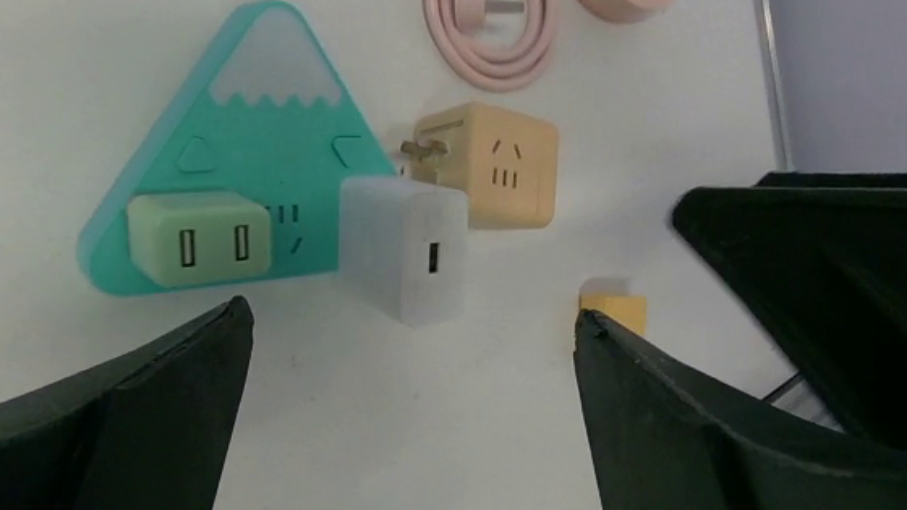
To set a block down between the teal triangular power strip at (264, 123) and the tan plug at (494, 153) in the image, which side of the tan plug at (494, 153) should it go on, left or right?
Left
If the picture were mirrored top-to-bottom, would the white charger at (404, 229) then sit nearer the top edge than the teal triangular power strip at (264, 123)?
Yes
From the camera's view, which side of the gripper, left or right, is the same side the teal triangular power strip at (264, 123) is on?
Left
